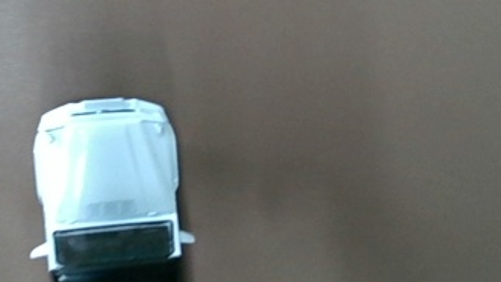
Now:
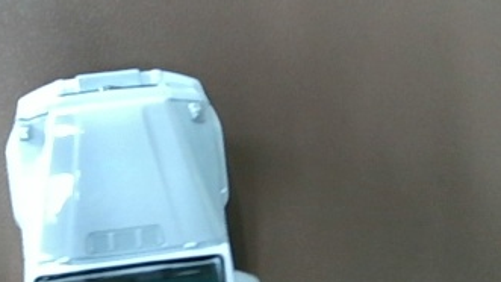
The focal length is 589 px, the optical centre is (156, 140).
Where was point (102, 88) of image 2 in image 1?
[99, 111]
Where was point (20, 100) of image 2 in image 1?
[44, 115]
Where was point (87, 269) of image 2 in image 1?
[86, 226]
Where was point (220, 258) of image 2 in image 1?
[170, 222]
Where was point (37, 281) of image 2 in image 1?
[54, 233]
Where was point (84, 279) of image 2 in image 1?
[84, 233]
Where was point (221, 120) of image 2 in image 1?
[177, 132]
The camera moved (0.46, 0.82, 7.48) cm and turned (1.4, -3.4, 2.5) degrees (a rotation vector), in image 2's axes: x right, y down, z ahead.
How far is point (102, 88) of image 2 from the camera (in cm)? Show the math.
Same point in image 1: (99, 111)
Lens distortion: small
With the camera's turn undone = (99, 111) rotated by (-1.4, 3.4, -2.5) degrees = (133, 127)
Shift in y = 127 - 88 = 39 px
Pixels from centre = 127 - 140 = -13 px
Depth = (focal length * move down - pixels from centre * move ahead) / shift = (589 * 0.82 - (-13) * 7.48) / 39 = (482.98 - (-97.24)) / 39 = 580.22 / 39 = 14.9 cm
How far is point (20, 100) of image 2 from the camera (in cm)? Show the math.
Same point in image 1: (44, 115)
Lens distortion: small
With the camera's turn undone = (44, 115) rotated by (-1.4, 3.4, -2.5) degrees = (79, 134)
Shift in x = 79 - 20 = 59 px
Pixels from centre = 79 - 156 = -77 px
Depth = (focal length * move right - pixels from centre * move ahead) / shift = (589 * 0.46 - (-77) * 7.48) / 59 = (270.94 - (-575.96)) / 59 = 846.9 / 59 = 14.4 cm
